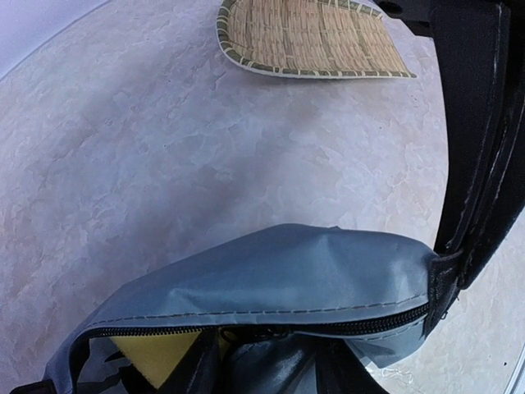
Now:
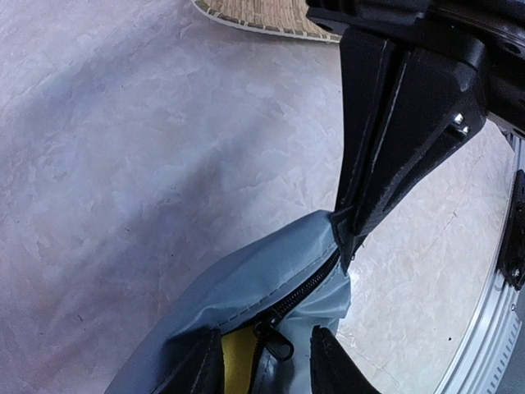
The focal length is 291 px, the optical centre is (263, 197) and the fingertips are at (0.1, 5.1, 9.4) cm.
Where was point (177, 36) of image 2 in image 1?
[213, 88]
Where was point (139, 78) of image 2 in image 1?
[180, 135]
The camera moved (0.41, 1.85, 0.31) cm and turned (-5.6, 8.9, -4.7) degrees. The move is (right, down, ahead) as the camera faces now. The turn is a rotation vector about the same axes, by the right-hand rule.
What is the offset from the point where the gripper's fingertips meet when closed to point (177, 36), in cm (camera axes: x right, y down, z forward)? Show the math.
Match in image 1: (213, 88)
Lens distortion: too large to triangulate
Depth by eye ≈ 24.3 cm
Right of the camera ≈ -8.3 cm
Down from the camera ≈ -15.6 cm
Offset = (right, down, depth) − fingertips = (-8.3, -15.6, 24.3) − (0.1, 5.1, 9.4) = (-8.4, -20.7, 14.9) cm
Would closing now pinch that exact spot? no
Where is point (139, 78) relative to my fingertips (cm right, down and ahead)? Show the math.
Match in image 1: (180, 135)
Lens distortion: too large to triangulate
Depth by eye ≈ 22.1 cm
Right of the camera ≈ -10.8 cm
Down from the camera ≈ -10.3 cm
Offset = (right, down, depth) − fingertips = (-10.8, -10.3, 22.1) − (0.1, 5.1, 9.4) = (-10.9, -15.4, 12.7) cm
Would closing now pinch that exact spot? no
